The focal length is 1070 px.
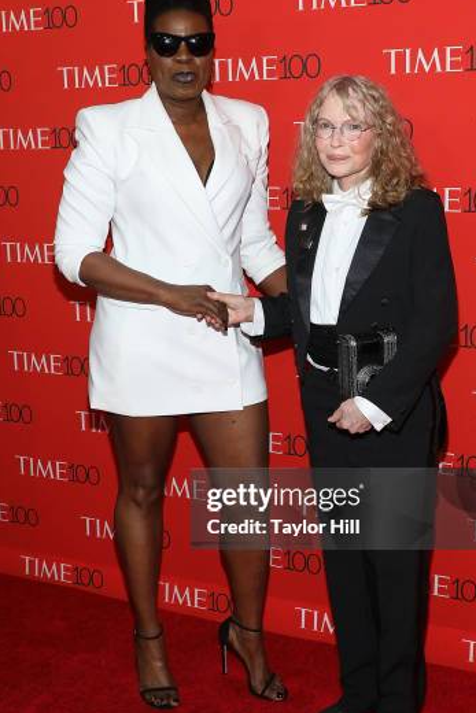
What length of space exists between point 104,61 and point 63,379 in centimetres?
105

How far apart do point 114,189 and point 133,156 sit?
0.32 feet

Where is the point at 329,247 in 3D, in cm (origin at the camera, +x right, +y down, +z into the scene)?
(21, -25, 244)

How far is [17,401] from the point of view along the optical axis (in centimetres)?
373

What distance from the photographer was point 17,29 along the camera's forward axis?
11.2 ft

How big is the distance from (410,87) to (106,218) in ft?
2.88

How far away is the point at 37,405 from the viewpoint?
3.70 m

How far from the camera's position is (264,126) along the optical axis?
9.46 feet

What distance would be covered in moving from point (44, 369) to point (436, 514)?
4.66ft

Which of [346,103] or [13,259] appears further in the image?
[13,259]

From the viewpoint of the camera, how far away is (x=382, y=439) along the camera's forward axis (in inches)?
96.1

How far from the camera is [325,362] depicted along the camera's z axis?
8.08 ft

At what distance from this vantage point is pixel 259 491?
9.57ft

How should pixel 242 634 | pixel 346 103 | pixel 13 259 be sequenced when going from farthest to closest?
pixel 13 259
pixel 242 634
pixel 346 103

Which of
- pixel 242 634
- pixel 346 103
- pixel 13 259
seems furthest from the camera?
pixel 13 259

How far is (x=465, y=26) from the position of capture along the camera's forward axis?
2.73 metres

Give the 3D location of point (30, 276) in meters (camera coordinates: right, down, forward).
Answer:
(-0.69, -0.27, 3.58)

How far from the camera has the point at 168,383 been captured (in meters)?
2.75

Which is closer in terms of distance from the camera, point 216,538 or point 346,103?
point 346,103

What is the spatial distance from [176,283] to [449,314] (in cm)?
72

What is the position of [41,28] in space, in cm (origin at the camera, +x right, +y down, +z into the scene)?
(-61, -102, 335)

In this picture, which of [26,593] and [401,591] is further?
[26,593]

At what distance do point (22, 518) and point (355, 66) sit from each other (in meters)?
1.99
